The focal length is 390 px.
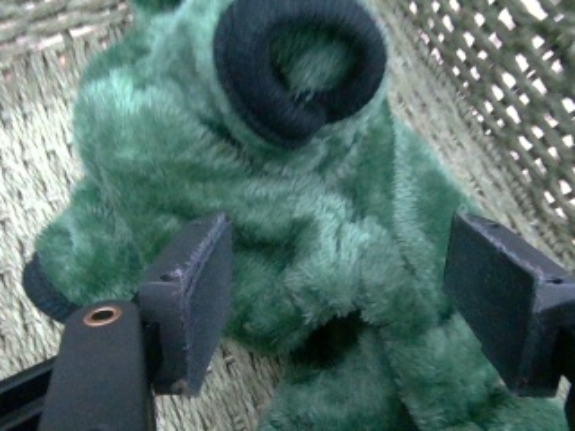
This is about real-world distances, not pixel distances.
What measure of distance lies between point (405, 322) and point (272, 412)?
0.065 metres

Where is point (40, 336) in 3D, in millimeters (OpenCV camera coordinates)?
(-106, 52, 171)

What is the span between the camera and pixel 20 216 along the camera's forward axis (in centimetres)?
19.0

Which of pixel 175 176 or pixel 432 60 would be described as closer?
pixel 175 176

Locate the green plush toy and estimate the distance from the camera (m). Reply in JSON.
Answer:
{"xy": [284, 223], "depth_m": 0.118}

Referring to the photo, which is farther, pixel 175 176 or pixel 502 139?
pixel 502 139

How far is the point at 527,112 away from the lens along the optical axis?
0.151 meters

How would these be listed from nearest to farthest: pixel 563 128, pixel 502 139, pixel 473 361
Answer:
pixel 473 361 < pixel 563 128 < pixel 502 139

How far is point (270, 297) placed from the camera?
0.398ft

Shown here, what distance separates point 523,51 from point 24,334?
0.763 feet

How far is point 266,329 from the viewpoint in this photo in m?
0.120

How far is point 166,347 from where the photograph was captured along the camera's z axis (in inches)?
2.74

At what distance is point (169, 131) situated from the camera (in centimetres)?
10.7

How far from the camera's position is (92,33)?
0.219 meters

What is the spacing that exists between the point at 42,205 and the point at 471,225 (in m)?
0.190

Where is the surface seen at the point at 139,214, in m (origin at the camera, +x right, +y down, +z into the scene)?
(-0.042, 0.000, 0.112)

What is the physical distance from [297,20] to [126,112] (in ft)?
0.180

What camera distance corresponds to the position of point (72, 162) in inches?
7.79
